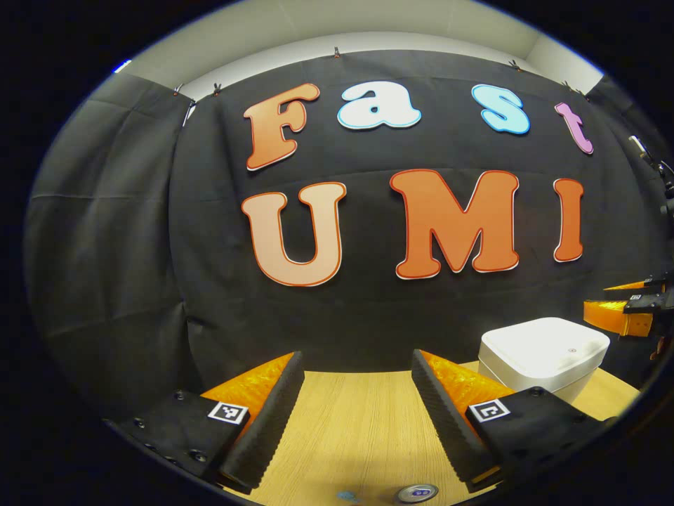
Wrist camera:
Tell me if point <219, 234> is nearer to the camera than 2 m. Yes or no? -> yes
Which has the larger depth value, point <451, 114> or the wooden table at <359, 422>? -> point <451, 114>
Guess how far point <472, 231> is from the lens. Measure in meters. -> approximately 0.507 m
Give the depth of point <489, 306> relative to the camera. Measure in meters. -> approximately 0.516 m
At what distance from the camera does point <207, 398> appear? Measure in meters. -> approximately 0.071 m
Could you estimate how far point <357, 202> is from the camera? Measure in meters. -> approximately 0.569 m
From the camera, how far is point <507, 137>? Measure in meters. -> approximately 0.445 m
